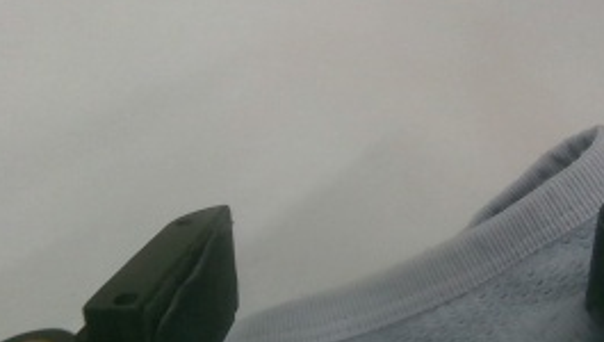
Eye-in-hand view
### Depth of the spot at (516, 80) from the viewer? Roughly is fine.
~12 inches.

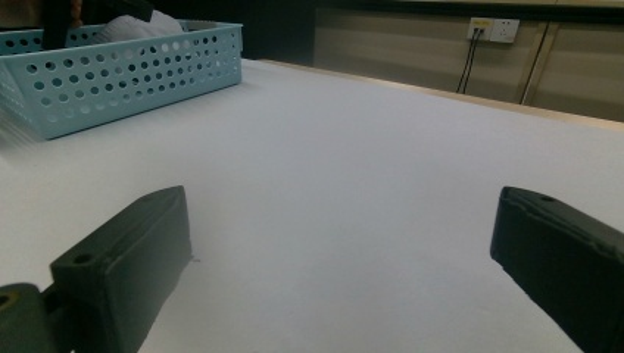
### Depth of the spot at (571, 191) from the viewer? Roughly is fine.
~9 inches.

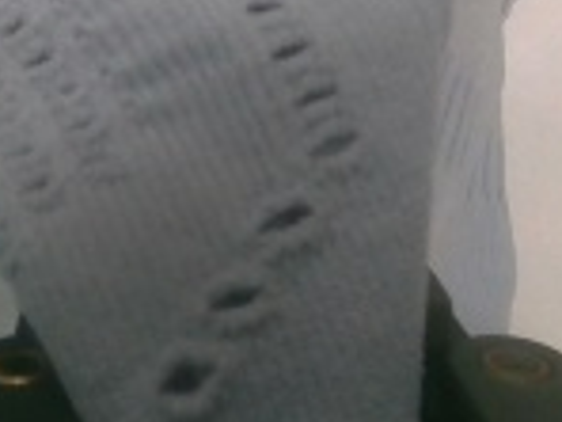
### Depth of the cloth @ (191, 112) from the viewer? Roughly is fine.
~3 inches.

